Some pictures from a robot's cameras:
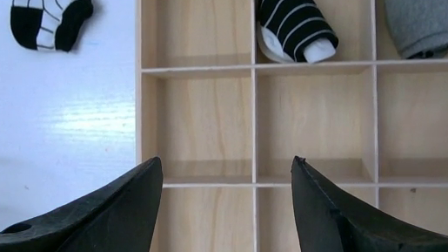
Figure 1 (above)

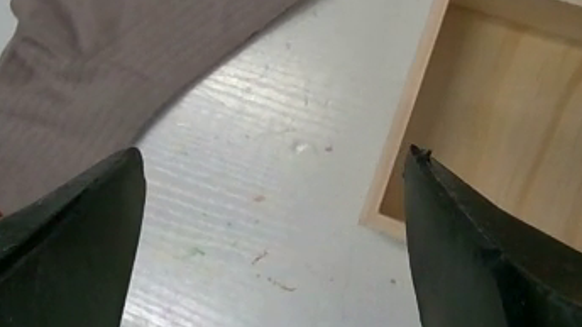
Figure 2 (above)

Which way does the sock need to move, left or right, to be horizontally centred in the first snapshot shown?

Left

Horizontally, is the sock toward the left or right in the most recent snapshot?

Left

